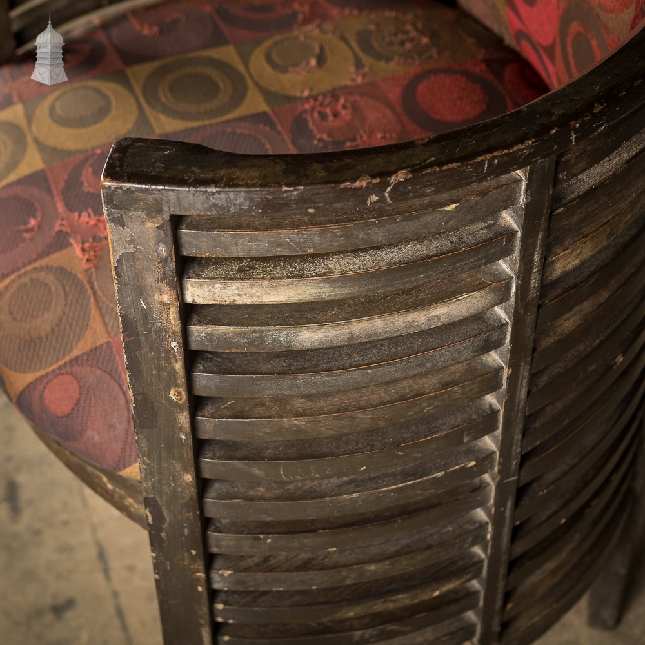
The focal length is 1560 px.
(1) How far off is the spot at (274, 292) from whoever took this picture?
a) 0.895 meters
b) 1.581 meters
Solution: a)
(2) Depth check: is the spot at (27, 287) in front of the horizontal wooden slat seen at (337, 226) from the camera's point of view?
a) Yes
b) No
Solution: b)
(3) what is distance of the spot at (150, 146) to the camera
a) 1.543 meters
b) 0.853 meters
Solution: b)
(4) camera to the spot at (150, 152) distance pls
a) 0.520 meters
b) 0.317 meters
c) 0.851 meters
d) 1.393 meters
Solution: c)
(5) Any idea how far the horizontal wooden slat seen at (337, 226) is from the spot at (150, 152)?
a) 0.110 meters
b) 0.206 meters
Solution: a)
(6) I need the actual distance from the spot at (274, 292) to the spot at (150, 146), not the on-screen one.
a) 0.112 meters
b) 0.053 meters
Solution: a)
